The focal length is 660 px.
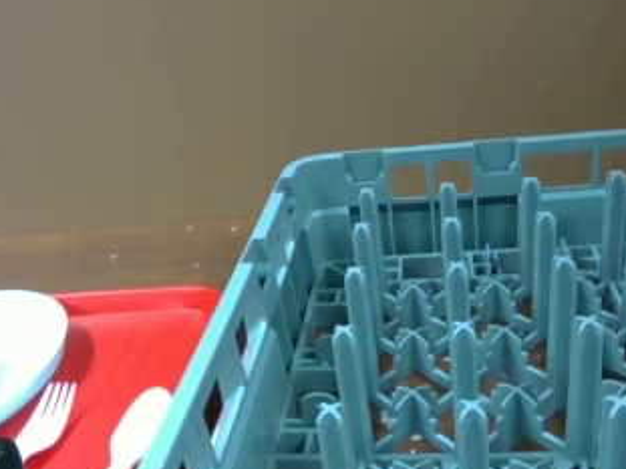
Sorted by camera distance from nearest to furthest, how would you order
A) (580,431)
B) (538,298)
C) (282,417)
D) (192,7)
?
1. (580,431)
2. (282,417)
3. (538,298)
4. (192,7)

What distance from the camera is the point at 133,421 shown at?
0.380 meters

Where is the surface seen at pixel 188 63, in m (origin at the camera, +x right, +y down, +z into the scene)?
(-0.113, -0.156, 0.597)

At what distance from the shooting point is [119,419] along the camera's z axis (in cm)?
39.8

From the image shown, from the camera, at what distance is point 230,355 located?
11.77 inches

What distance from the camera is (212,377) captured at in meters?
0.274

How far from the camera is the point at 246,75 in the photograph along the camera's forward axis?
595 millimetres

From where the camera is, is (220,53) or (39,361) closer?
(39,361)

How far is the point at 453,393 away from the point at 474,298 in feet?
0.286

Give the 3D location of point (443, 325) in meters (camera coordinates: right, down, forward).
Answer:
(0.083, 0.057, 0.413)

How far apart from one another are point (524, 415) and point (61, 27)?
1.685ft

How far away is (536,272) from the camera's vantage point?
1.326 feet

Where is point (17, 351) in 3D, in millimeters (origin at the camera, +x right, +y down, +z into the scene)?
(-204, 81, 458)

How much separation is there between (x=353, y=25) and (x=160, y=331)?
11.91 inches

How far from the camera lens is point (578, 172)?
1.513 feet

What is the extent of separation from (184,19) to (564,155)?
1.130 ft

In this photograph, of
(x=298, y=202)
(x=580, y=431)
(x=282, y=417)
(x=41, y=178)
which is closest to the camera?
(x=580, y=431)

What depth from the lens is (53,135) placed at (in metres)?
0.644

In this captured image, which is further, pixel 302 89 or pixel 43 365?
pixel 302 89

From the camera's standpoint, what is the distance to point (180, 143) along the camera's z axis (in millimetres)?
631

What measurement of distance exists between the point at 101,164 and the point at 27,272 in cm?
12.5

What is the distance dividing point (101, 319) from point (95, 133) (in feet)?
0.700

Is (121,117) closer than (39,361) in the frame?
No
